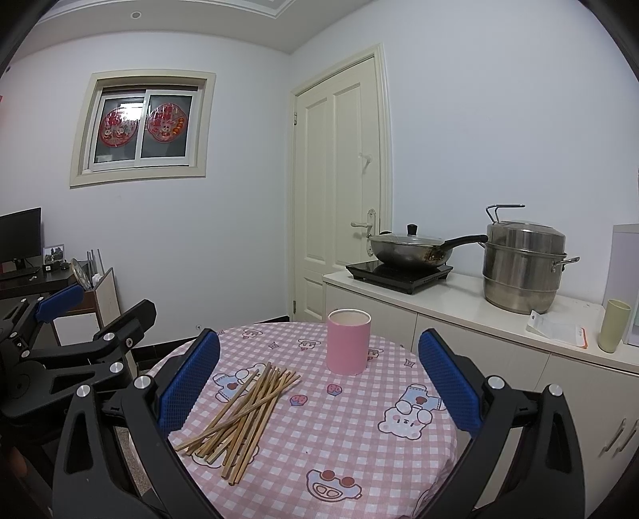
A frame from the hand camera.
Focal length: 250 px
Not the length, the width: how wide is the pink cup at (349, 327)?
~0.08 metres

